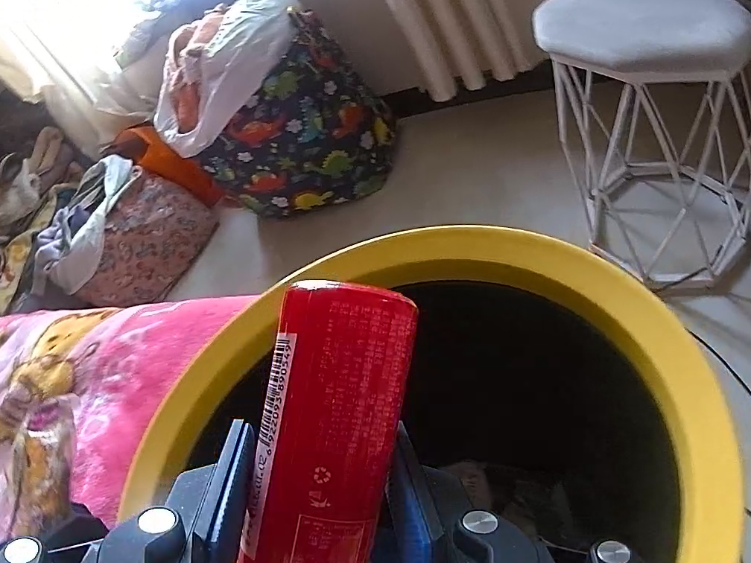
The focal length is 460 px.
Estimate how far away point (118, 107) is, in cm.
149.0
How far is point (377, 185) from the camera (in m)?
1.20
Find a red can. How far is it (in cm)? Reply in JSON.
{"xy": [328, 466], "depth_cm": 9.6}
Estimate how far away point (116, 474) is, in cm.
27.9
